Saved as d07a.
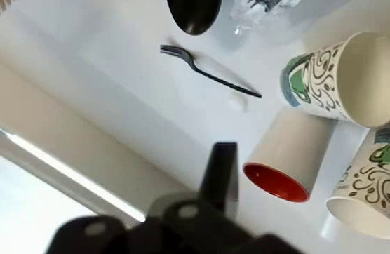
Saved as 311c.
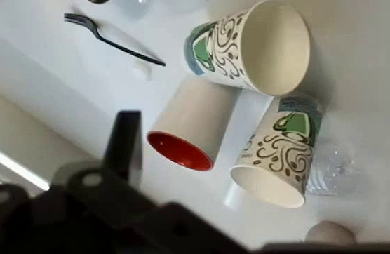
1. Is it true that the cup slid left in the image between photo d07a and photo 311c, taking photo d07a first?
yes
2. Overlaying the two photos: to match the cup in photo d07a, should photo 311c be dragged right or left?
right
